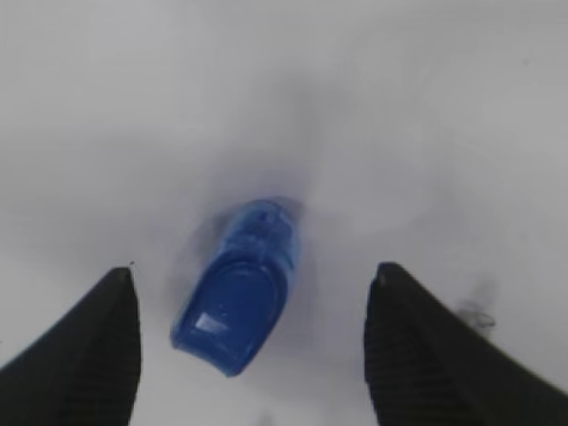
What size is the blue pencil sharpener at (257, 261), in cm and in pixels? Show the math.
Real span: about 4.4 cm
Edges: (205, 360), (287, 206)
Span in the image = sqrt((287 - 205)^2 + (360 - 206)^2) = 174 px
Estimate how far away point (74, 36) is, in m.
0.153
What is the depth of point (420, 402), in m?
0.089
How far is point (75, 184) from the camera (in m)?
0.162
